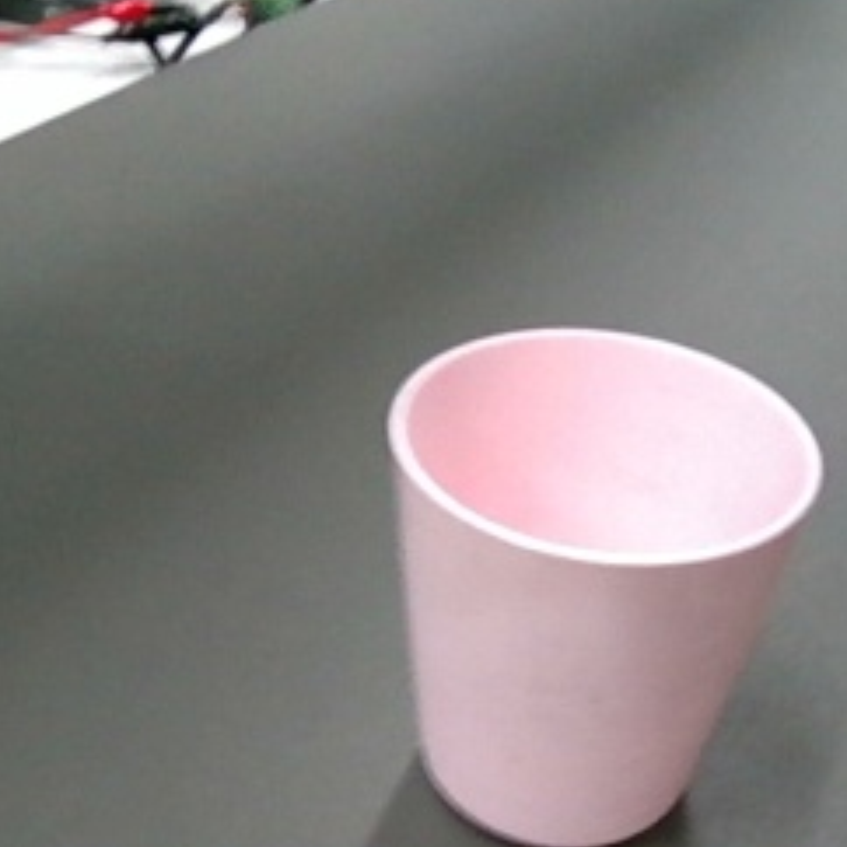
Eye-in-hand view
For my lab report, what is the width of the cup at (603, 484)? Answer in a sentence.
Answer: The cup at (603, 484) has a width of 6.6 cm.
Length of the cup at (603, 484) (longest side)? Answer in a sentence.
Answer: The maximum extent of the cup at (603, 484) is roughly 9.9 cm.
